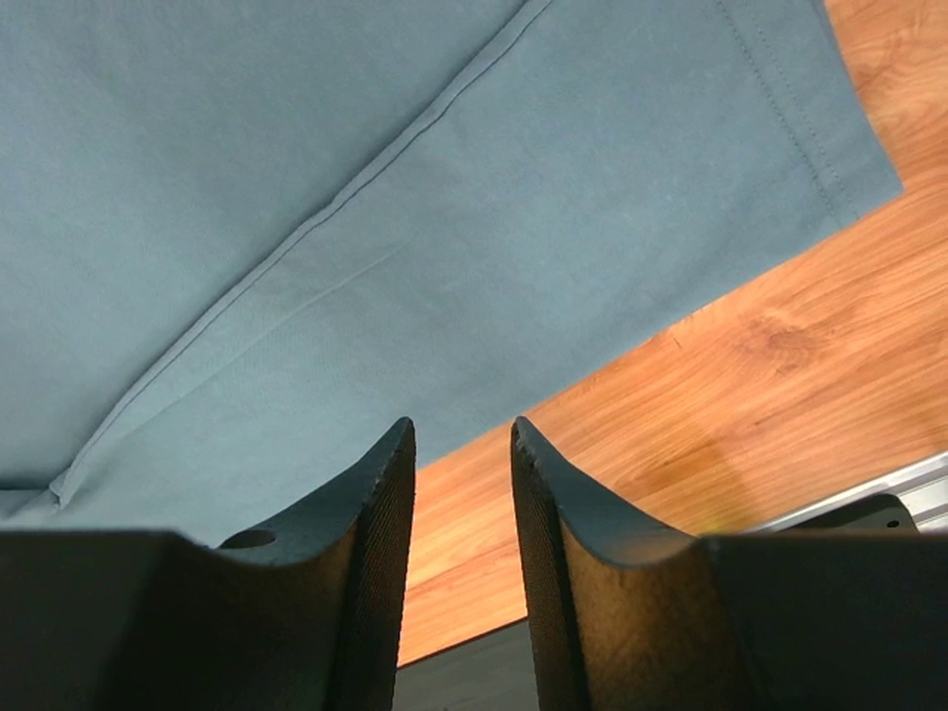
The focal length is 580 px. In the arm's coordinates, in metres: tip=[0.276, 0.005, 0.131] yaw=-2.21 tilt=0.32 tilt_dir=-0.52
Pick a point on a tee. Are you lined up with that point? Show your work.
Tee: pixel (371, 193)
Spot straight below the gripper: (475, 261)
Offset right in the picture: about -0.042 m
Offset up in the picture: about 0.030 m
Picture right, in the arm's axes = (cos(yaw), sin(yaw)) = (cos(-2.21), sin(-2.21)) = (-0.597, -0.803)
Picture up, in the arm's axes = (-sin(yaw), cos(yaw)) = (0.803, -0.597)
Move = offset right * picture right + offset up * picture up = -0.042 * (-0.597, -0.803) + 0.030 * (0.803, -0.597) = (0.049, 0.016) m
New position = tip + move = (0.276, 0.005) + (0.049, 0.016) = (0.325, 0.021) m
Length of the move = sqrt(0.049^2 + 0.016^2) = 0.052 m
Lined up (within 0.02 m)? 0.052 >= 0.02, so no
